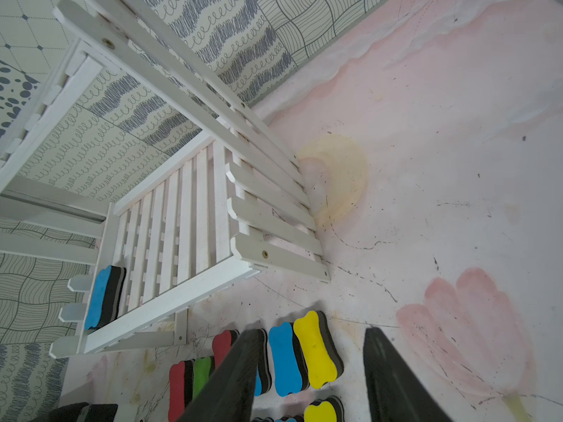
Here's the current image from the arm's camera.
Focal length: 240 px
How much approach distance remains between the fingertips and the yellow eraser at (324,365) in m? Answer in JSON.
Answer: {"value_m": 0.099}
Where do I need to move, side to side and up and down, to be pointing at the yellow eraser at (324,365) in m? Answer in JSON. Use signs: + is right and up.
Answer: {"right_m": 0.017, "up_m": -0.176}
